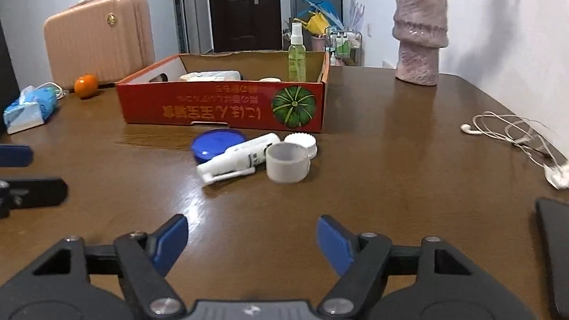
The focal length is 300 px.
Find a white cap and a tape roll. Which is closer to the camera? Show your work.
White cap: pixel (297, 28), depth ≈ 51.1 cm
Tape roll: pixel (286, 160), depth ≈ 29.2 cm
Compare the depths: 29.2 < 51.1
Closer to the camera: tape roll
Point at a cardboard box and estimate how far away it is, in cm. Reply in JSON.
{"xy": [152, 96], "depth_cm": 43.1}
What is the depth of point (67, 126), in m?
0.49
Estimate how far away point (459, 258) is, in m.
0.07
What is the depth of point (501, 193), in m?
0.25
